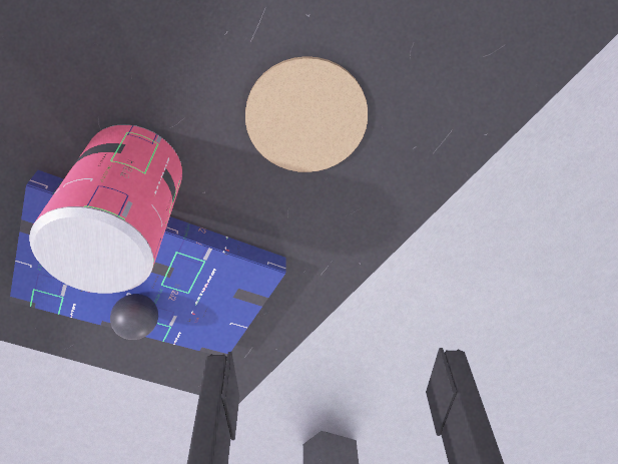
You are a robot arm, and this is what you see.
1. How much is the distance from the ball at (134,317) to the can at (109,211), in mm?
169 millimeters
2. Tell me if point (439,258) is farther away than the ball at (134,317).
yep
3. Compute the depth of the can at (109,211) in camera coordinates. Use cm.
26.2 centimeters
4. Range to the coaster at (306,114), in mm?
333 millimeters
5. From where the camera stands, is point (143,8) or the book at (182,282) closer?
point (143,8)
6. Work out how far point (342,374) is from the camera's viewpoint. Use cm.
226.3 centimeters
